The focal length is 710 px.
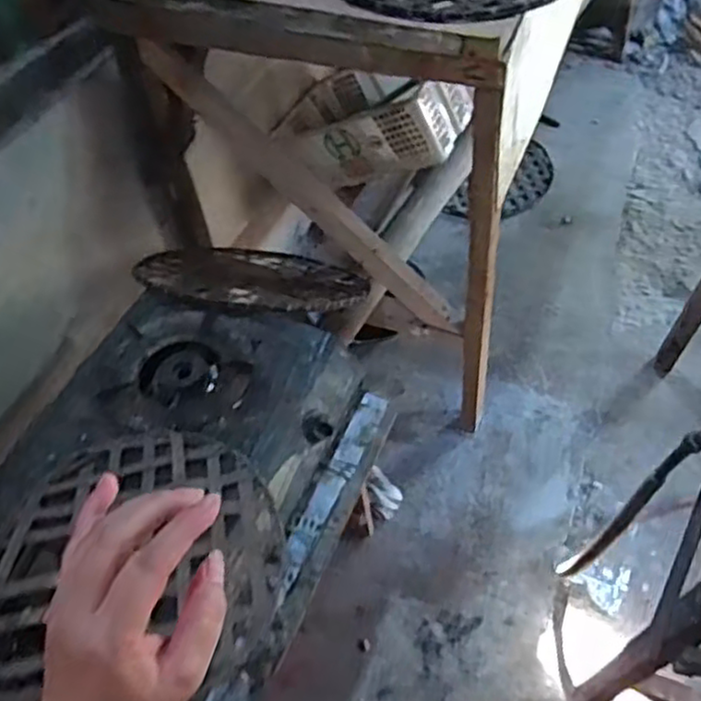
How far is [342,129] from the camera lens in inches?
61.07

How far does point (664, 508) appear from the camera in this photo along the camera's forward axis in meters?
1.409

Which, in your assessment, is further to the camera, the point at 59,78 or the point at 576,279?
the point at 576,279

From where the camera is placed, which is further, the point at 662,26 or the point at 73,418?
the point at 662,26

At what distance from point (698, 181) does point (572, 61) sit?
0.633m

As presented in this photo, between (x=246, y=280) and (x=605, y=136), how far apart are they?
4.730ft

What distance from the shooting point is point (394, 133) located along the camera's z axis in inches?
60.02

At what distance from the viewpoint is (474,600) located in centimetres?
136.6

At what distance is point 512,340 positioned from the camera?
1.764 m

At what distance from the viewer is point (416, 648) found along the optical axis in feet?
4.362

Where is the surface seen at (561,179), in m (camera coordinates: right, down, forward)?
(0.634, -0.514, 2.089)

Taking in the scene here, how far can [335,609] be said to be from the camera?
1382mm

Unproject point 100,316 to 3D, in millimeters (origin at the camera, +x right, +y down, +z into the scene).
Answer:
(-438, -60, 1285)

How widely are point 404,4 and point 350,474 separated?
2.138ft

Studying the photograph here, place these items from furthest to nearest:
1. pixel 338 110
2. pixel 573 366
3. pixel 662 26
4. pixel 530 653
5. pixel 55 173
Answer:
pixel 662 26
pixel 338 110
pixel 573 366
pixel 530 653
pixel 55 173

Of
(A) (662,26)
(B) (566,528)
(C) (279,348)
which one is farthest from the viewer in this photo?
(A) (662,26)

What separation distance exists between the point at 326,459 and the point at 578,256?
45.12 inches

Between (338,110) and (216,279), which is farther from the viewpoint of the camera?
(338,110)

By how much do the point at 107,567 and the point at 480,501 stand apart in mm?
1249

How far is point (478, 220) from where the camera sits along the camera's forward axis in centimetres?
108.3

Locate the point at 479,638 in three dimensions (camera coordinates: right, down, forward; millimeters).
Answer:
(243, 541, 1325)

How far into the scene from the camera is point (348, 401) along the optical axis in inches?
42.87

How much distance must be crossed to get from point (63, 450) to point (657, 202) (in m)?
1.734
